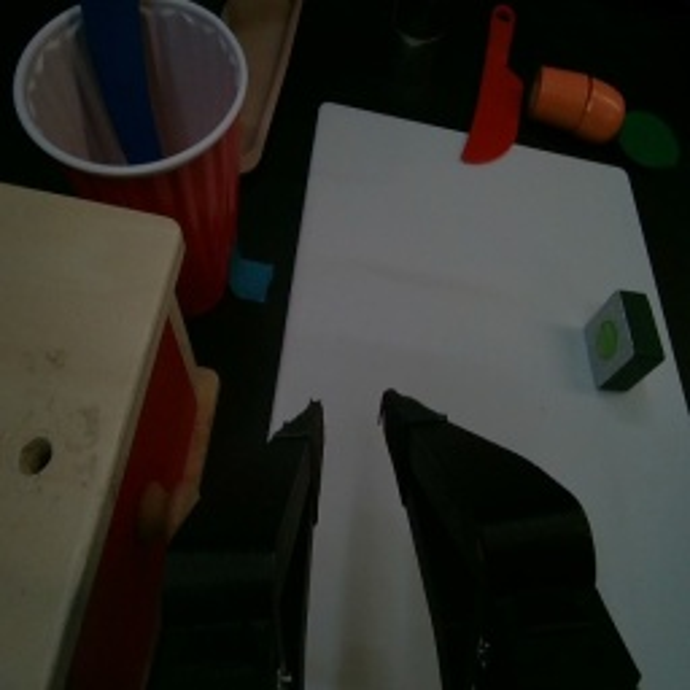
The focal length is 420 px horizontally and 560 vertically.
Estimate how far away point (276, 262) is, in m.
0.273
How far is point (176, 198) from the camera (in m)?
0.179
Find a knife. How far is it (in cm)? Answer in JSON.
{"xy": [499, 87], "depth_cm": 36.0}
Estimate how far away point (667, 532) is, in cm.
23.1
